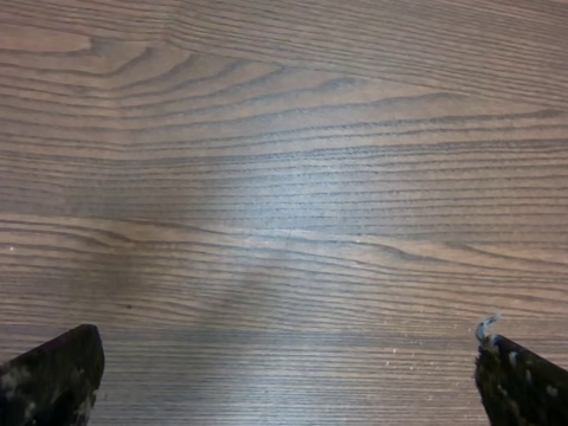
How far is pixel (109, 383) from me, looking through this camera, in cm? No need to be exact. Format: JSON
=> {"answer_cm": 26}
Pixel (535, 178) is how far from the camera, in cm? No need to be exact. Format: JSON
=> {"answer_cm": 31}
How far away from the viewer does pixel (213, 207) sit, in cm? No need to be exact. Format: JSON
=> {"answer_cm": 27}
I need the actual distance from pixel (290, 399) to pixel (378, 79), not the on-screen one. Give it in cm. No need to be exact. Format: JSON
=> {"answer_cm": 25}
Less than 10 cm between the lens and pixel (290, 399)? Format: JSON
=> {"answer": false}
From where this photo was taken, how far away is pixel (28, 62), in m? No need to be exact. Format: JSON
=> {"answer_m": 0.26}
